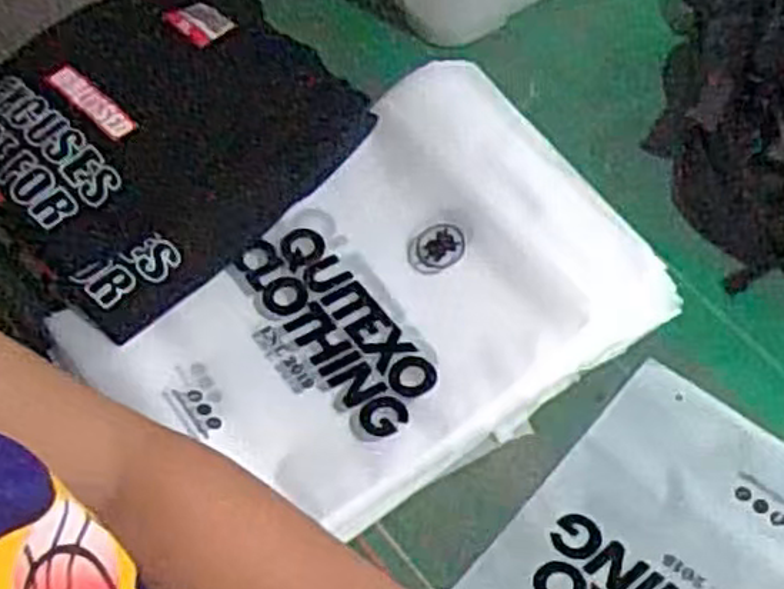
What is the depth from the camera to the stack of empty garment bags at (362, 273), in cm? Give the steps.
Opposite edges: (161, 426), (563, 156)
Actual size across the line of sight ≈ 35.0 cm
Size in the image = sqrt((563 - 161)^2 + (426 - 156)^2) = 484 px
Focal length ≈ 950 px
Distance from the camera = focal length * actual size / size in the image = 950 * 35.0 / 484 = 68.7 cm
